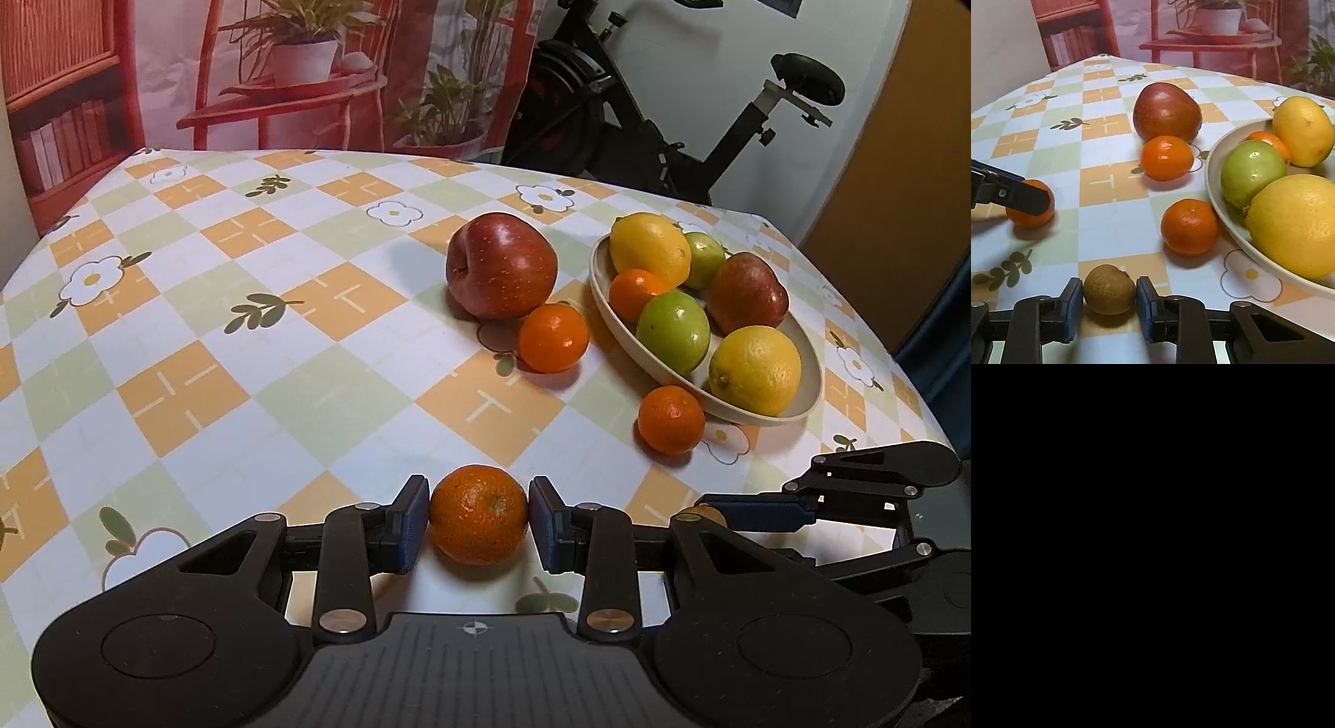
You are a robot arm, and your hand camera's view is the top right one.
For my lab report, what is the width of the loose mandarin at (1189, 227) (cm)?
Answer:
4 cm
Is the small brown kiwi at (1110, 289) nearer to the camera than the large red apple at (1165, 111), or the other way round?
Answer:
the small brown kiwi
The loose mandarin at (1189, 227) is how far from the camera (cm)?
Answer:
17 cm
